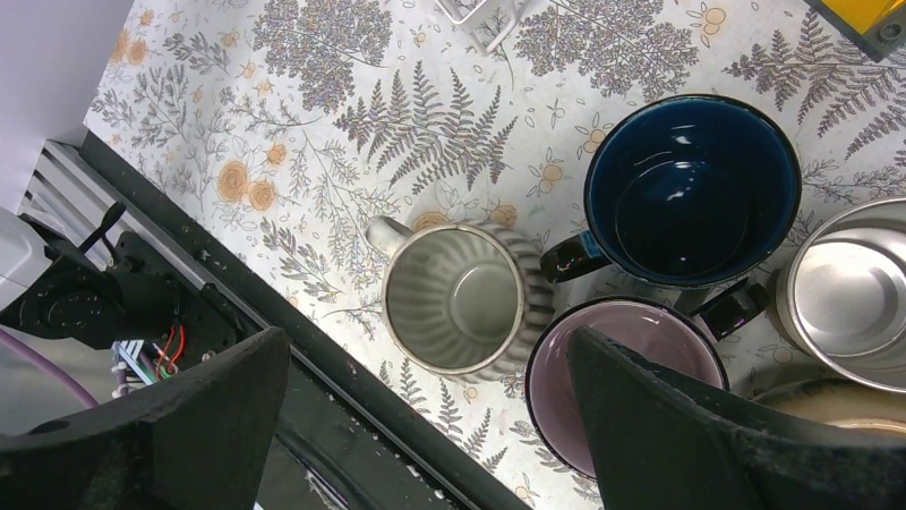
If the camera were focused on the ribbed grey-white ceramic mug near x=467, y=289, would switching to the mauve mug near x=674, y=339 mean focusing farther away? No.
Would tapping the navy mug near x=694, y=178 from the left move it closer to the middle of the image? No.
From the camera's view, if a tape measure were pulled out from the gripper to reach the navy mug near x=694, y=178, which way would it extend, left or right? Right.
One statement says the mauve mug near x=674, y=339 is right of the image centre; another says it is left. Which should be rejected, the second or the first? The second.
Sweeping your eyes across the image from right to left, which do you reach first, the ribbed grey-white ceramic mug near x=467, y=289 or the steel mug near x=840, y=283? The steel mug.
